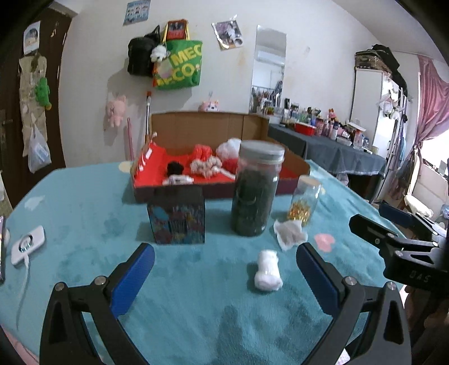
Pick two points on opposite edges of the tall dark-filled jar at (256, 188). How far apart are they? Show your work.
Actual span ≈ 5.4 cm
Edge pixels: (234, 186), (275, 191)
Apparent span = √((275 - 234)² + (191 - 186)²) = 41 px
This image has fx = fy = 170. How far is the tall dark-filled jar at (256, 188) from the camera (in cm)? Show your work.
Depth = focal length · actual span / apparent span = 170 · 5.4 / 41 = 22.4 cm
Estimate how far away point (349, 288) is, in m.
0.055
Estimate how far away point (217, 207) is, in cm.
30.0
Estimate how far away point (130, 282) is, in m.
0.072
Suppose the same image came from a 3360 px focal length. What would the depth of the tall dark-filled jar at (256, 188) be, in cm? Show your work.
Depth = focal length · actual span / apparent span = 3360 · 5.4 / 41 = 442.5 cm
